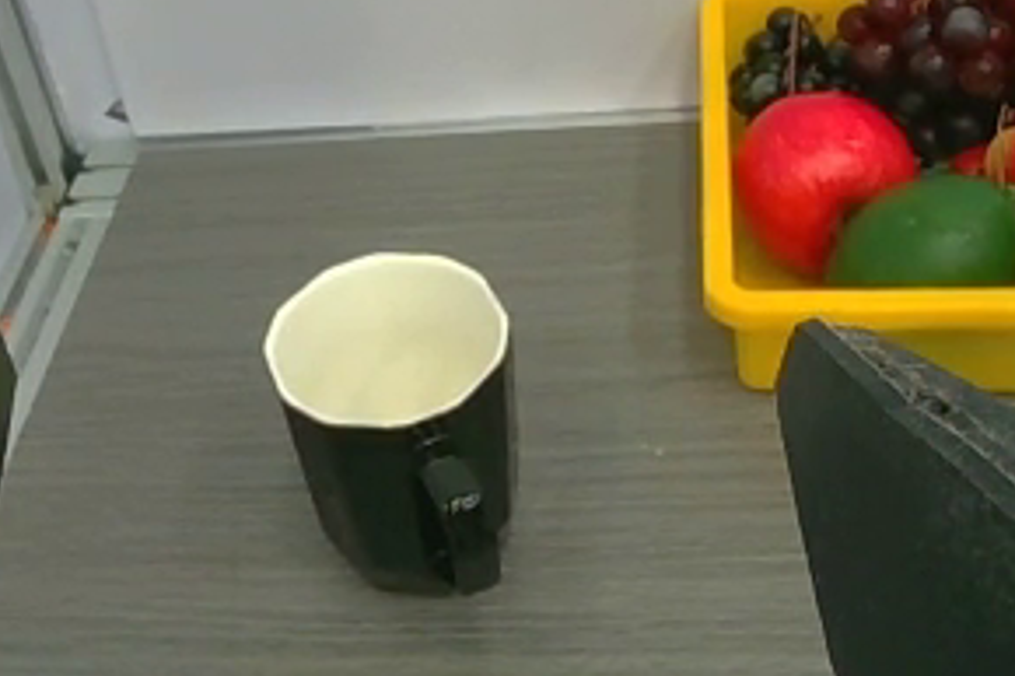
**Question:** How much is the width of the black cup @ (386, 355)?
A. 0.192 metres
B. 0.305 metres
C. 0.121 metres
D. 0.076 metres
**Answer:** D

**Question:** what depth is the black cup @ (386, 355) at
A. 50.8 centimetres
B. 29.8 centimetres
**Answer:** A

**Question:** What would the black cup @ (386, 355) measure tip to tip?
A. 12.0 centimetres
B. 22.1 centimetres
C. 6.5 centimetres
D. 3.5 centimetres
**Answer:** A

